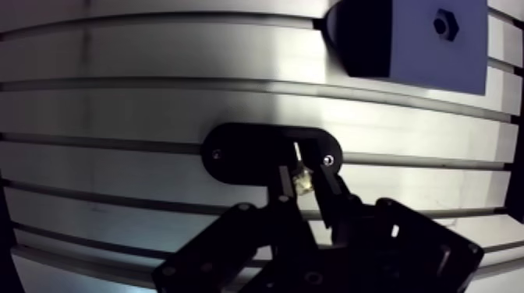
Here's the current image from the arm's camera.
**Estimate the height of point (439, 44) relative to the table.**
7.0 centimetres

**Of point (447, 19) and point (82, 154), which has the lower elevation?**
point (82, 154)

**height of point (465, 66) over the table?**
7.0 centimetres

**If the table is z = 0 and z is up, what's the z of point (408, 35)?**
7.0 centimetres

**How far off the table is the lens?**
21.9 centimetres

